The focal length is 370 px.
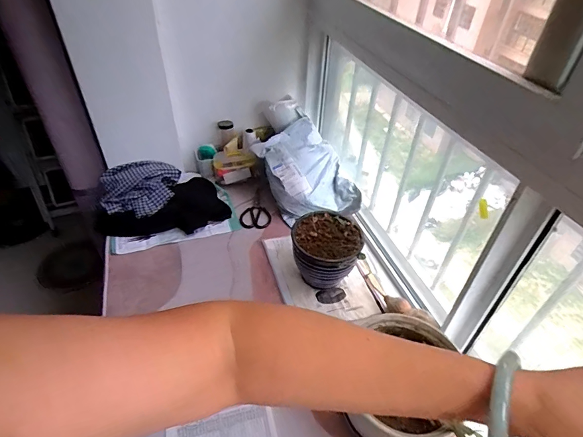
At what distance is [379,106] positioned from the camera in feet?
3.838

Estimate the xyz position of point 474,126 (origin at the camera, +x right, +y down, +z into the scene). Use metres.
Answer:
(0.632, -0.319, 1.271)

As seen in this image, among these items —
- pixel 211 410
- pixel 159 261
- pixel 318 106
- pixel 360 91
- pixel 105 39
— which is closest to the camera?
pixel 211 410

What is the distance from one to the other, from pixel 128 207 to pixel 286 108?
2.010ft

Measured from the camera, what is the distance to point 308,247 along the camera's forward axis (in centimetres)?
90.4

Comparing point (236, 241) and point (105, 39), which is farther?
point (236, 241)

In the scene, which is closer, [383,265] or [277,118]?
[383,265]

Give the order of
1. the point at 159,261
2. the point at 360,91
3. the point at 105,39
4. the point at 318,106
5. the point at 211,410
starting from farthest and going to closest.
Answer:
1. the point at 318,106
2. the point at 360,91
3. the point at 159,261
4. the point at 105,39
5. the point at 211,410

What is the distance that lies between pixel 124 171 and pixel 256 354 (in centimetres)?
106.5

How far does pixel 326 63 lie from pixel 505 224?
0.884 m

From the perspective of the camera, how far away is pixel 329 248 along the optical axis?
2.999 feet

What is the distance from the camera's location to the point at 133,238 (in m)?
1.100

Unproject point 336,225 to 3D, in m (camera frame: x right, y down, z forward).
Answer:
(0.117, 0.018, 0.968)

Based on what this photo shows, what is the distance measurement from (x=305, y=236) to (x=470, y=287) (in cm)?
40.0

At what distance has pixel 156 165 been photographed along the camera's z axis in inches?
46.99

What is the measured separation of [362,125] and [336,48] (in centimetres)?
27.2

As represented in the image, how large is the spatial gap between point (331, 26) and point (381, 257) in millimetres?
749

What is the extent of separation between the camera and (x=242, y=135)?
1297mm

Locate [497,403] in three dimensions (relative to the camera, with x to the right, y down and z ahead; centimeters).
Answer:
(13.5, 12.1, 24.1)

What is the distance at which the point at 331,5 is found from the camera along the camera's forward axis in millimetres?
1127

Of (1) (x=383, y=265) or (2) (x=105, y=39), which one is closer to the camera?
(2) (x=105, y=39)

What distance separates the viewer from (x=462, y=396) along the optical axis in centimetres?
25.3

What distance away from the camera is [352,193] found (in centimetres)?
117.7
